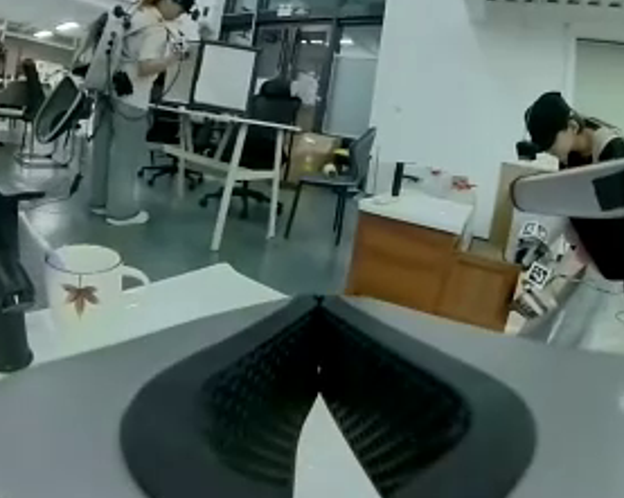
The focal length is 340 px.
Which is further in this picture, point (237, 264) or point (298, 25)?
point (298, 25)

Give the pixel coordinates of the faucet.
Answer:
(3, 276)

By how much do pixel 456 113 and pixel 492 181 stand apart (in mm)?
883

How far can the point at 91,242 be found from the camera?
1566 millimetres

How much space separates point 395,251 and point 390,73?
10.860ft

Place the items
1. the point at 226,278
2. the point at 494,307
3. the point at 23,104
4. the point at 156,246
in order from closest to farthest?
the point at 226,278 → the point at 494,307 → the point at 156,246 → the point at 23,104

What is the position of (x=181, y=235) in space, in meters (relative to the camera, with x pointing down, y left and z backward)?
(-0.054, 0.750, -1.927)

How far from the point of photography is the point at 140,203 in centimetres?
227.4

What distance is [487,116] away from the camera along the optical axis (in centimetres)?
336.7

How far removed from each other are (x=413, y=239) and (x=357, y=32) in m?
4.153

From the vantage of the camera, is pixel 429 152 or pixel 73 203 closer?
pixel 73 203

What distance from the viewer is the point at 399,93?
147.37 inches

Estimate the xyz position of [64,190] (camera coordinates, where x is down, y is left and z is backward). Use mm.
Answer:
(-317, 1786, -2137)

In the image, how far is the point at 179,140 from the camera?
101.76 inches

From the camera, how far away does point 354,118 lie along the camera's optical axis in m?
4.477

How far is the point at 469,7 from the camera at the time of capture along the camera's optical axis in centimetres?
276.0

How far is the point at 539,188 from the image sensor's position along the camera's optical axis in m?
0.173

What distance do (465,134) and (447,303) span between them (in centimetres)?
300.4

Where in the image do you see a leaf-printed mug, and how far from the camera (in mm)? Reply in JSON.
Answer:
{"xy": [88, 280], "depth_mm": 289}
